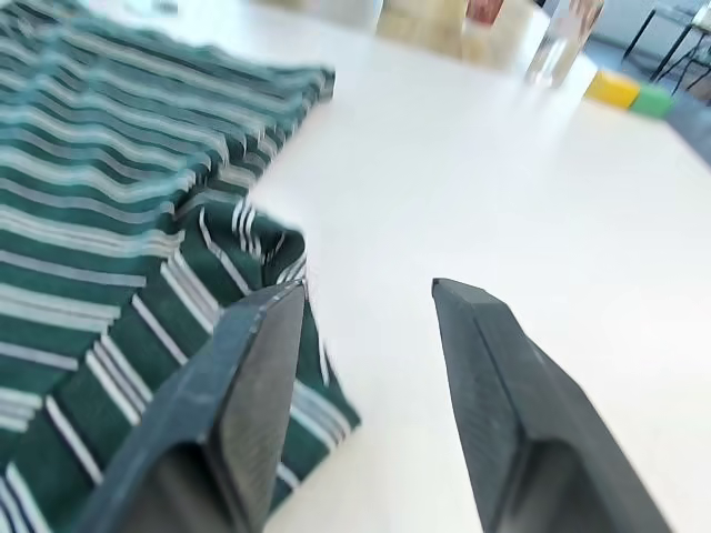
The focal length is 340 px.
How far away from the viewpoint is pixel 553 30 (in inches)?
18.75

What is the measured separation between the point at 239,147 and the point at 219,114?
49 mm

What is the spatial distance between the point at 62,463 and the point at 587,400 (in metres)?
0.15

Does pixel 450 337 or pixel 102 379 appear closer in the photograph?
pixel 450 337

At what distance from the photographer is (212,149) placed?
0.22 m

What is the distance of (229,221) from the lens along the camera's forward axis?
6.88 inches

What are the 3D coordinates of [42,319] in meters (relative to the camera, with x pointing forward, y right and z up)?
(0.134, -0.128, -0.015)

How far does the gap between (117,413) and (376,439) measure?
0.10 meters

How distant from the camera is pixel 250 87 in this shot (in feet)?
0.96

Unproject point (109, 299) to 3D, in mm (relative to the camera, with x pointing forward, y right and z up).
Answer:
(144, -107, -8)

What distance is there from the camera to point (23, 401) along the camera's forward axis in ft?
0.38

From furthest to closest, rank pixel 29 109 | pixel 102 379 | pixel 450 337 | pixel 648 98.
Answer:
pixel 648 98, pixel 29 109, pixel 102 379, pixel 450 337

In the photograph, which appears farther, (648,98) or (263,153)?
(648,98)

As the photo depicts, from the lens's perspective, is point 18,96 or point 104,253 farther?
point 18,96

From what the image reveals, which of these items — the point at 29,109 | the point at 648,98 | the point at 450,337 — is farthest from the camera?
the point at 648,98

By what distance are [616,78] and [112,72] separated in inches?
24.20

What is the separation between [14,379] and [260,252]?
4.06 inches

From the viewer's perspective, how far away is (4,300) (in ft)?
0.44

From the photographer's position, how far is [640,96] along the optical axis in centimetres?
47.5

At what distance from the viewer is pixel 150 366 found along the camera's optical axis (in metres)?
0.13

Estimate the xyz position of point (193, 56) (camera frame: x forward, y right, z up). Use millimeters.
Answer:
(303, -151, 203)

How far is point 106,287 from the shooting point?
14.7cm
